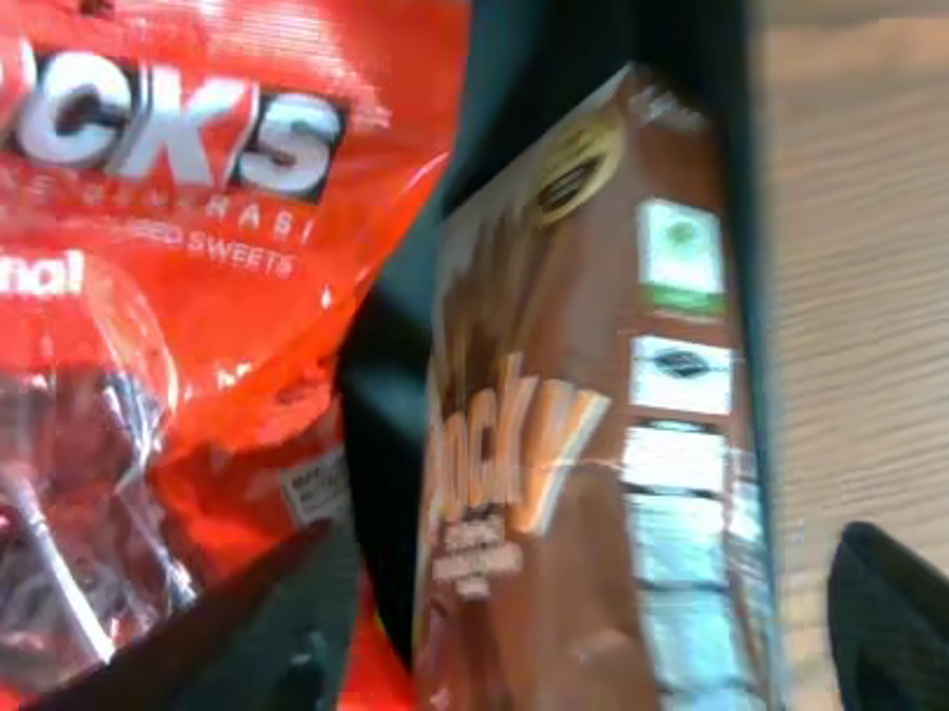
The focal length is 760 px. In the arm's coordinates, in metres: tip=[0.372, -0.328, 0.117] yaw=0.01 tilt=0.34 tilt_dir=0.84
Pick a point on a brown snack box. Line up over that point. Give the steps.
Brown snack box: at (592, 548)
Where the gripper would land: (537, 460)
Error right in the picture ≈ 0.007 m
Error up in the picture ≈ -0.011 m
Picture right, in the arm's axes = (cos(yaw), sin(yaw)) = (cos(0.01), sin(0.01)) = (1.000, 0.010)
Picture up, in the arm's axes = (-sin(yaw), cos(yaw)) = (-0.010, 1.000)
Move = error right × picture right + error up × picture up = 0.007 × (1.000, 0.010) + (-0.011) × (-0.010, 1.000) = (0.007, -0.011) m
Goal = tip + move = (0.372, -0.328) + (0.007, -0.011) = (0.379, -0.339) m
Length of the move = √(0.007² + (-0.011)²) = 0.013 m
Lined up before moving (within 0.02 m)? 0.013 < 0.02, so yes
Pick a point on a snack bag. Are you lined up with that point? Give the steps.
Snack bag: at (146, 101)
Where the gripper would land: (537, 460)
Error right in the picture ≈ -0.060 m
Error up in the picture ≈ 0.057 m
Picture right, in the arm's axes = (cos(yaw), sin(yaw)) = (cos(0.01), sin(0.01)) = (1.000, 0.010)
Picture up, in the arm's axes = (-sin(yaw), cos(yaw)) = (-0.010, 1.000)
Move = error right × picture right + error up × picture up = -0.060 × (1.000, 0.010) + 0.057 × (-0.010, 1.000) = (-0.061, 0.056) m
Goal = tip + move = (0.372, -0.328) + (-0.061, 0.056) = (0.311, -0.272) m
Length of the move = √((-0.061)² + 0.056²) = 0.083 m
Lined up (within 0.02 m)? 0.083 ≥ 0.02, so no
